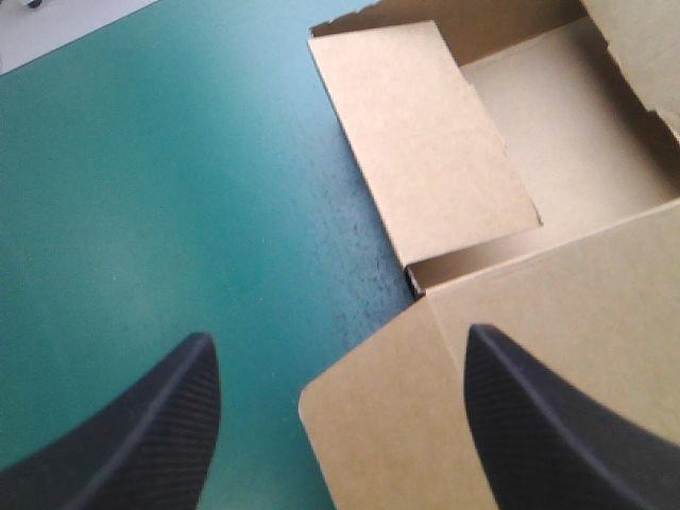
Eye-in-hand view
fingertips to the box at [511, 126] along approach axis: 32 cm
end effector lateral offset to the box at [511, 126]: 14 cm to the right
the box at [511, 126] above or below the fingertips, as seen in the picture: above
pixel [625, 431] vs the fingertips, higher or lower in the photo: lower
